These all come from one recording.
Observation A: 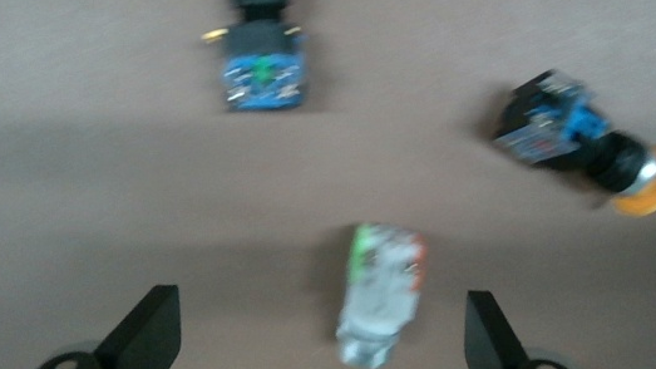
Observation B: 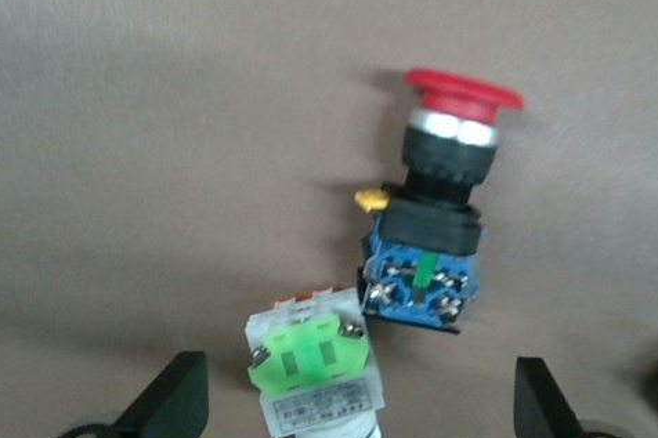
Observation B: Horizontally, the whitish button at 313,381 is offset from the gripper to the left.
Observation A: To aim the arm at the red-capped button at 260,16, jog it 1 inch to the left and 4 inches up.
